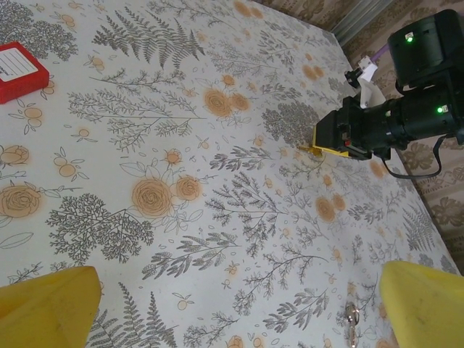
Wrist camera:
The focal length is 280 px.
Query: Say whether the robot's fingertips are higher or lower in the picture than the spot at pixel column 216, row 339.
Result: higher
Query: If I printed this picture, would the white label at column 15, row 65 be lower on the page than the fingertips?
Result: no
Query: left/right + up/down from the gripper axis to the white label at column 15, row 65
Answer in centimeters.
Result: 19.0 left, 5.1 up
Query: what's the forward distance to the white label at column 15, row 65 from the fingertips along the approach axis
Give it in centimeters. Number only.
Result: 18.5
